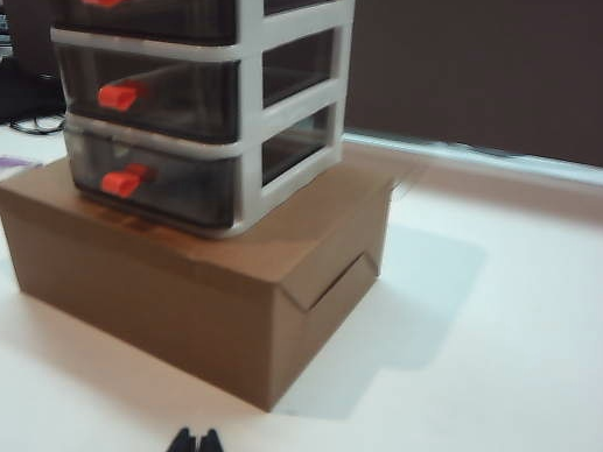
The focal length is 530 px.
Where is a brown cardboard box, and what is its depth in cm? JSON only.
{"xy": [240, 310], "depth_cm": 28.0}
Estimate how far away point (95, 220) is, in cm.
32.7
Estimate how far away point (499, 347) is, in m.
0.36
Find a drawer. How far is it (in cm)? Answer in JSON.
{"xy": [187, 189], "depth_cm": 29.6}
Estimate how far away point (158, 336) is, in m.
0.33
